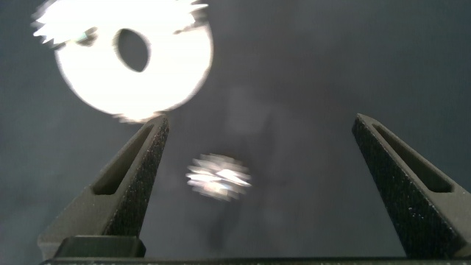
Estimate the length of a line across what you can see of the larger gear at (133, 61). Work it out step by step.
Real size ≈ 15.2 cm
Edges: (57, 61), (211, 61)
Size in pixels = 211 − 57 = 154 px
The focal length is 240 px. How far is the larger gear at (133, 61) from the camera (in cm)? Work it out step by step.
Depth = focal length × real size / size in pixels = 240 × 15.2 / 154 = 23.7 cm
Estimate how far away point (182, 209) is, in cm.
28.5
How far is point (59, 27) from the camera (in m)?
0.226
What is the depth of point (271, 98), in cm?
26.6
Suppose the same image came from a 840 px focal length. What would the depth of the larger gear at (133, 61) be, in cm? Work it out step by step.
Depth = focal length × real size / size in pixels = 840 × 15.2 / 154 = 82.9 cm
